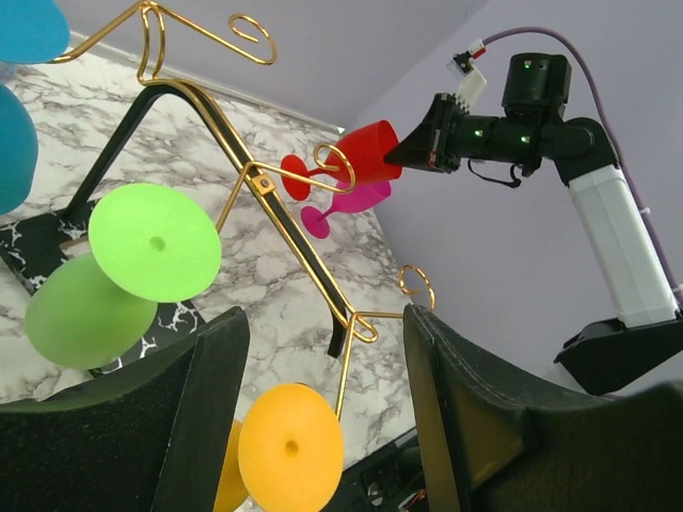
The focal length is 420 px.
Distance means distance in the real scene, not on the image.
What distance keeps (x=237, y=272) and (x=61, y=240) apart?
239 millimetres

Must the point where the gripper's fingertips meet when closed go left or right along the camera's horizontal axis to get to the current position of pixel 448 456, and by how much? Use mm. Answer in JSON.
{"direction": "right", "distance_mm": 29}

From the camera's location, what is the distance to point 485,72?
0.892 meters

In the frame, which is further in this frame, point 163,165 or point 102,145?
point 163,165

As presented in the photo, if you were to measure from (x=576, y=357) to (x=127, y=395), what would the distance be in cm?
52.1

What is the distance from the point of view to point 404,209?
1019 mm

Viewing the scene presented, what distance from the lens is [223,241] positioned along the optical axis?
649 millimetres

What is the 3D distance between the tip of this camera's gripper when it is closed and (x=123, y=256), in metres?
0.137

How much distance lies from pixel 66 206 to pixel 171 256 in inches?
13.92

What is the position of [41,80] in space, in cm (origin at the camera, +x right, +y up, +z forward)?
(-40.5, 24.1, 55.0)

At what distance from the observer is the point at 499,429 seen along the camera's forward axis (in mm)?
60

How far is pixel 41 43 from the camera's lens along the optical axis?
237 millimetres

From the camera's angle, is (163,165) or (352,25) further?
(352,25)

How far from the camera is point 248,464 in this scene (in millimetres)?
225

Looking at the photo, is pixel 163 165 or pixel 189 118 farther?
pixel 189 118

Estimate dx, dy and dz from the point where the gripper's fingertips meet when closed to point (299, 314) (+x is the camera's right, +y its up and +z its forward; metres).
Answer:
(-0.069, -0.068, 0.544)

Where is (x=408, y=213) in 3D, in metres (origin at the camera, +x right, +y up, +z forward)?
(0.151, 0.115, 1.012)

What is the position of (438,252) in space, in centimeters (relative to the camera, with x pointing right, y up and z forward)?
(21.2, 2.1, 96.1)

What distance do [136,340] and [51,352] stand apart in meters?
0.057

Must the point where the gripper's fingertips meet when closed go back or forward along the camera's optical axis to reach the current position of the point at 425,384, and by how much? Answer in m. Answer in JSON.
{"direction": "back", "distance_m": 0.037}

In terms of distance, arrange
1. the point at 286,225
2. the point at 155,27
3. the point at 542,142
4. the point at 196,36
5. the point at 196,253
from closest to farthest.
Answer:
the point at 196,253
the point at 286,225
the point at 542,142
the point at 155,27
the point at 196,36

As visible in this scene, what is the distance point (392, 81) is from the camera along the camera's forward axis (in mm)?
1023

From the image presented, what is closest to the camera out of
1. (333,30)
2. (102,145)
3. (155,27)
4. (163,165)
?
(102,145)

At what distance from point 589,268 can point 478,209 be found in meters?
0.247

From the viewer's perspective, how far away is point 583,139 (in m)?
0.458

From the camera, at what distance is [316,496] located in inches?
9.47

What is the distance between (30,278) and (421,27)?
33.59 inches
